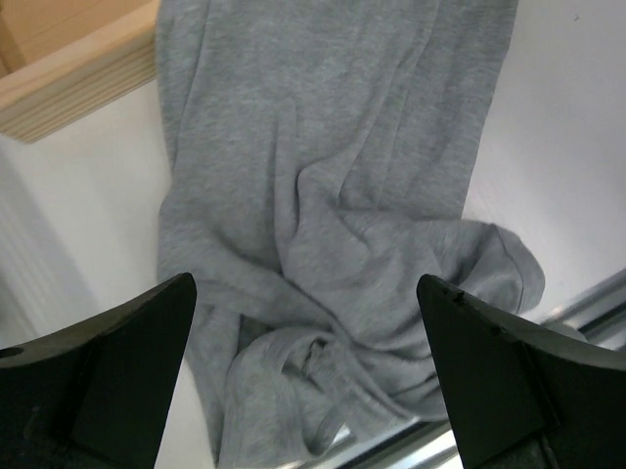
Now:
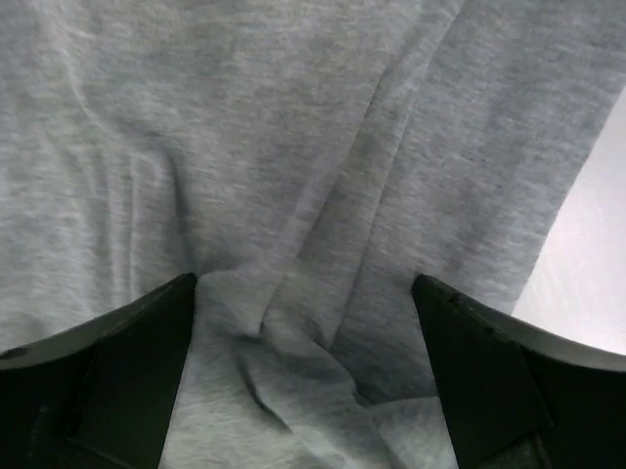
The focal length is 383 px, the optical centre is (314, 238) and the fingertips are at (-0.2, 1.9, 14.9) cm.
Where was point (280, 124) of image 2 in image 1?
[350, 89]
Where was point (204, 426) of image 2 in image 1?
[317, 240]
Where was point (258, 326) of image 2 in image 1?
[340, 191]
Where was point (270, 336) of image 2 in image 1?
[346, 197]
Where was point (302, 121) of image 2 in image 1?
[361, 87]
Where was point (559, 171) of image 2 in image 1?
[480, 107]
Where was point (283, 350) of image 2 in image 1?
[353, 204]
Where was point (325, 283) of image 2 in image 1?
[373, 168]
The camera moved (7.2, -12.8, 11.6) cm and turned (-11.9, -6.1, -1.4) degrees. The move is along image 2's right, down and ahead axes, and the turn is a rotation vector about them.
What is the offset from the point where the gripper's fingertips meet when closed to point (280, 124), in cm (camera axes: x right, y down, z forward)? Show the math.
Match in image 1: (350, 89)
Lens distortion: small
With the camera's turn undone = (350, 89) rotated by (11.9, 6.1, 1.4) degrees = (404, -14)
Parallax in y = -14 - 124 = -138 px
Pixels from centre = -14 - 238 = -252 px
Depth = (focal length * move down - pixels from centre * move ahead) / parallax = (383 * (-12.8) - (-252) * 11.6) / (-138) = (-4902.4 - (-2923.2)) / (-138) = -1979.2 / (-138) = 14.3 cm
Right of the camera = (x - centre x) * depth / focal length = (280 - 314) * 14.3 / 383 = -1.3 cm
Down from the camera = (y - centre y) * depth / focal length = (124 - 238) * 14.3 / 383 = -4.3 cm
From the fingertips = (right, down, depth) - fingertips = (-1.3, -4.3, 14.3) - (-0.2, 1.9, 14.9) = (-1.1, -6.2, -0.6) cm
Is that point where the fingertips would close? no
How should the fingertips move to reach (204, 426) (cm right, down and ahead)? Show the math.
Match in image 1: (317, 240)
Lens distortion: small
With the camera's turn undone = (317, 240) rotated by (11.9, 6.1, 1.4) degrees = (360, 160)
Parallax in y = 160 - 426 = -266 px
Pixels from centre = 160 - 238 = -78 px
Depth = (focal length * move down - pixels from centre * move ahead) / parallax = (383 * (-12.8) - (-78) * 11.6) / (-266) = (-4902.4 - (-904.8)) / (-266) = -3997.6 / (-266) = 15.0 cm
Right of the camera = (x - centre x) * depth / focal length = (204 - 314) * 15.0 / 383 = -4.3 cm
Down from the camera = (y - centre y) * depth / focal length = (426 - 238) * 15.0 / 383 = 7.4 cm
From the fingertips = (right, down, depth) - fingertips = (-4.3, 7.4, 15.0) - (-0.2, 1.9, 14.9) = (-4.1, 5.5, 0.1) cm
Is that point where the fingertips would close? no
